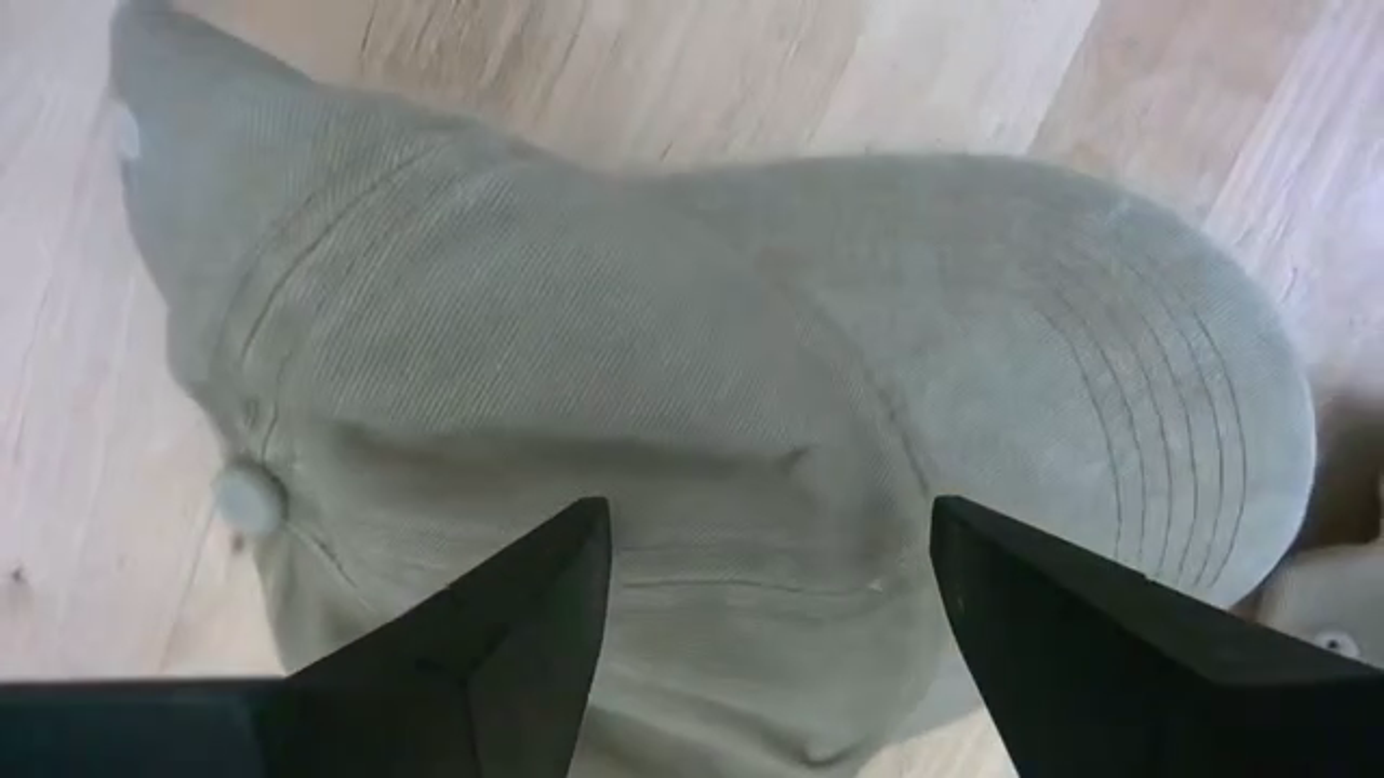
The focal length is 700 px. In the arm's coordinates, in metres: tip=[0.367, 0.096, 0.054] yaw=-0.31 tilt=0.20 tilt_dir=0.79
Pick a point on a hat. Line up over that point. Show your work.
Hat: pixel (498, 333)
Spot straight below the gripper: (739, 473)
Gap right in the image ≈ -0.044 m
Gap up in the image ≈ 0.028 m
Image right, in the arm's axes = (cos(yaw), sin(yaw)) = (cos(-0.31), sin(-0.31)) = (0.952, -0.305)
Image up, in the arm's axes = (-sin(yaw), cos(yaw)) = (0.305, 0.952)
Move = gap right × image right + gap up × image up = -0.044 × (0.952, -0.305) + 0.028 × (0.305, 0.952) = (-0.033, 0.040) m
New position = tip + move = (0.367, 0.096) + (-0.033, 0.040) = (0.334, 0.136) m
Distance to move = √((-0.033)² + 0.040²) = 0.052 m
Already lined up (within 0.02 m)? 0.052 ≥ 0.02, so no
